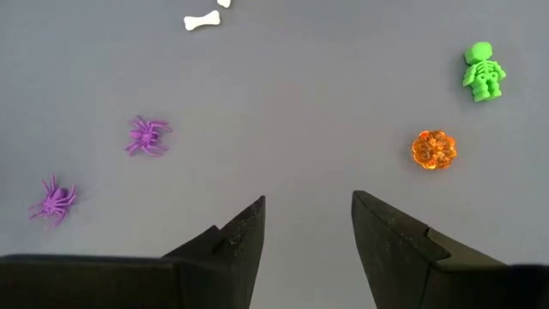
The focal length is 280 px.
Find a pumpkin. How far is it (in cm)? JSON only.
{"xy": [433, 148], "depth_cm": 16.0}
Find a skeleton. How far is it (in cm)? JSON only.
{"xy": [482, 72], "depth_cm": 16.4}
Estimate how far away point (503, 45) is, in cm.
17.5
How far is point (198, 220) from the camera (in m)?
0.17
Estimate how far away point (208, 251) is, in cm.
6.2
